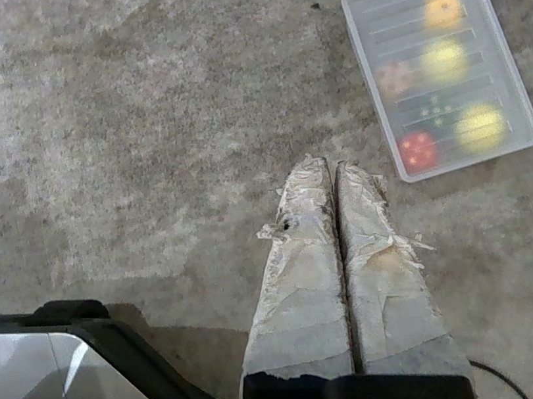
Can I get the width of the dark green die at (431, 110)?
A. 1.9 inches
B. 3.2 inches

A

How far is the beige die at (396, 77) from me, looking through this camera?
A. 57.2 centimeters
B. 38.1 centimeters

A

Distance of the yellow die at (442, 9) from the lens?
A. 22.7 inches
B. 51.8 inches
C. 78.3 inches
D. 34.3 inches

A

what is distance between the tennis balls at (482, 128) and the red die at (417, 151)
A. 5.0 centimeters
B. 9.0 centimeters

B

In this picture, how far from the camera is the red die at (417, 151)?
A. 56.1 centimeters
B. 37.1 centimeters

A

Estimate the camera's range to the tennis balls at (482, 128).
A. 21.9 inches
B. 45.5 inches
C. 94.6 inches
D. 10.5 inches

A

